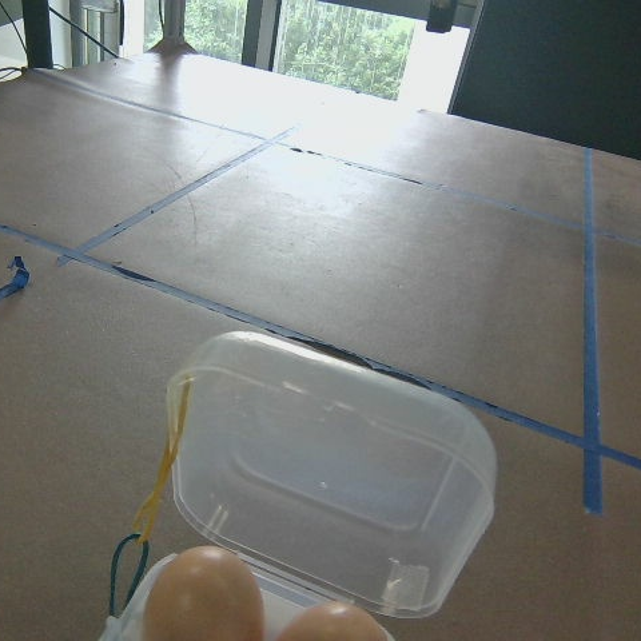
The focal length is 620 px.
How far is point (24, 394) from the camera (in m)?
0.362
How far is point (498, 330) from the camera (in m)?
0.491
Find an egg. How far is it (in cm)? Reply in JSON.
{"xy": [204, 594], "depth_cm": 20.2}
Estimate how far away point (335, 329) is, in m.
0.462
